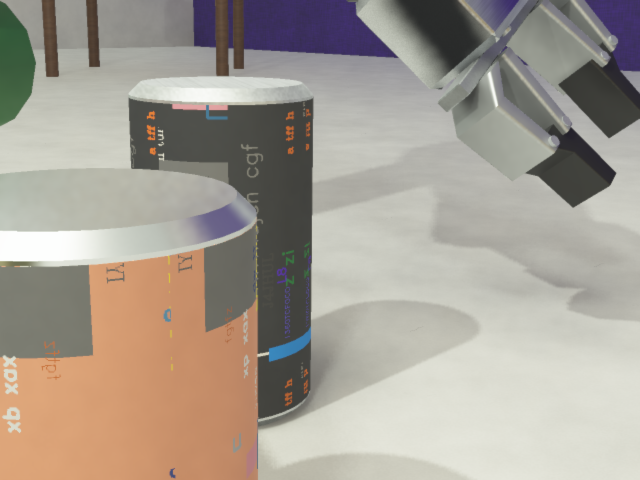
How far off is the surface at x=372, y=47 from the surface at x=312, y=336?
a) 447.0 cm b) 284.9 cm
b
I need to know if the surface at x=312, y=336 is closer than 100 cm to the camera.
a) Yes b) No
a
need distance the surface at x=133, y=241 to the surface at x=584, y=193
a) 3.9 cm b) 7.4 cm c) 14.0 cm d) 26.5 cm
d
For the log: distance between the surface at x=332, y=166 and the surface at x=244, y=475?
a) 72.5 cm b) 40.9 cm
a
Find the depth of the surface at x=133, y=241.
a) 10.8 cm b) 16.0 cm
b
